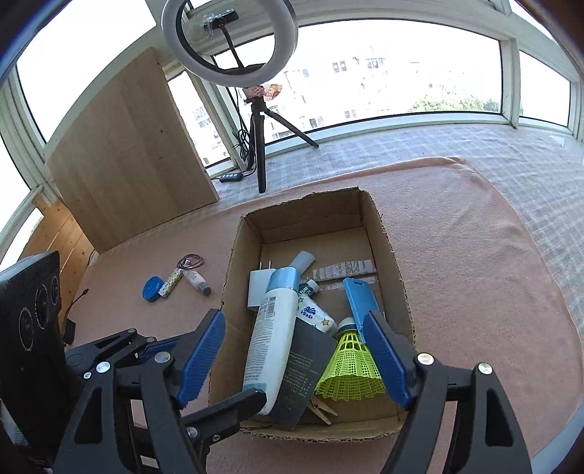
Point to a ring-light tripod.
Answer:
[259, 146]

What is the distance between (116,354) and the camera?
4.26 inches

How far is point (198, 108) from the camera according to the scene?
461 millimetres

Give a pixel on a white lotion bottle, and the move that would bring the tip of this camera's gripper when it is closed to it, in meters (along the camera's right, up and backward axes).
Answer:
(272,335), offset (-0.019, -0.034, -0.053)

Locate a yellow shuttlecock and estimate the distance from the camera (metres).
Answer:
[350,361], 0.157 metres

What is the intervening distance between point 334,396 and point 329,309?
100 millimetres

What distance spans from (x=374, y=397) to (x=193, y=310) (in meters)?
0.269

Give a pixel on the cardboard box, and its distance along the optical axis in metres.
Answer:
(307,208), 0.292 metres

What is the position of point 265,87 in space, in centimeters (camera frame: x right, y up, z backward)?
(-5.4, 31.8, -34.5)

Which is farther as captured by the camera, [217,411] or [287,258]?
[287,258]

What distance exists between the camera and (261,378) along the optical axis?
0.508ft

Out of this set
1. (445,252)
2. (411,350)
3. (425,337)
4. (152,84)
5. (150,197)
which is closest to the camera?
(411,350)

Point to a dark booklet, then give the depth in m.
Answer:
[299, 368], 0.184 m

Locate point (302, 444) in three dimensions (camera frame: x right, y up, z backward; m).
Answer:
(0.009, -0.188, -0.162)

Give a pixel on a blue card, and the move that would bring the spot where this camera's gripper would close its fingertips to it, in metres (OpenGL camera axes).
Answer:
(360, 299), offset (0.067, -0.010, -0.089)

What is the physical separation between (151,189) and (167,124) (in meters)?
0.172

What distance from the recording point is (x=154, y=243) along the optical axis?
472 millimetres

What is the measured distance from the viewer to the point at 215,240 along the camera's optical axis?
392 millimetres

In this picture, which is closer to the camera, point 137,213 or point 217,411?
point 217,411

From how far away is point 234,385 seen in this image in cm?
19.3

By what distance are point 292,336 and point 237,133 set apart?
45.9 centimetres

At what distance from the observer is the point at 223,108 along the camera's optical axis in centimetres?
42.5

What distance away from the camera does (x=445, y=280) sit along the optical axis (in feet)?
0.724
